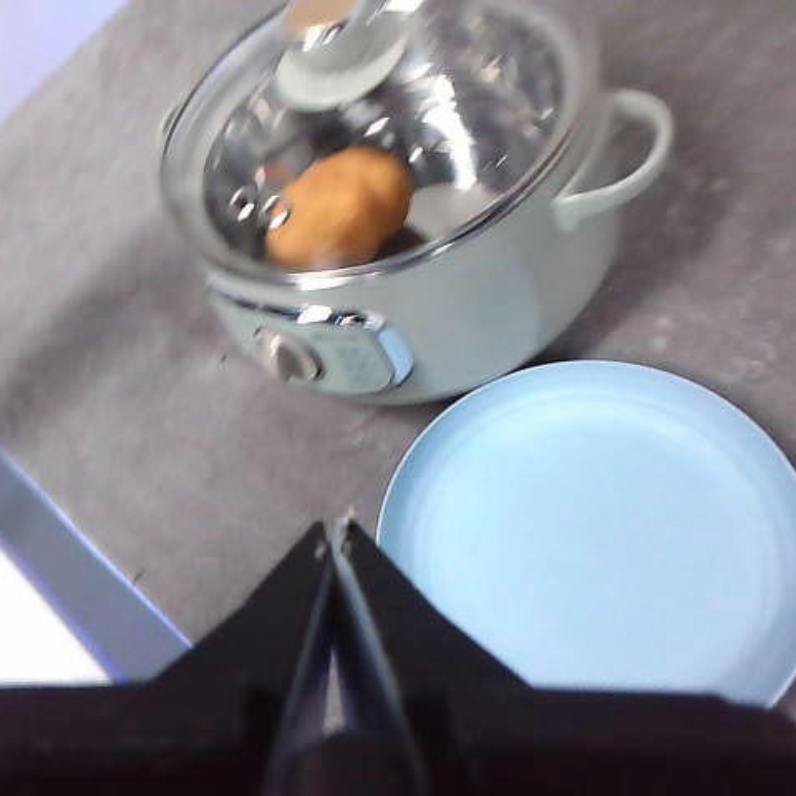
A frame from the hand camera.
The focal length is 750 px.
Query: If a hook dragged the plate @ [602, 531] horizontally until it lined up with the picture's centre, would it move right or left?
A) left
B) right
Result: A)
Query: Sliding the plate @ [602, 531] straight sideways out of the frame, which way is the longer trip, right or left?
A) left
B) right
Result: A)
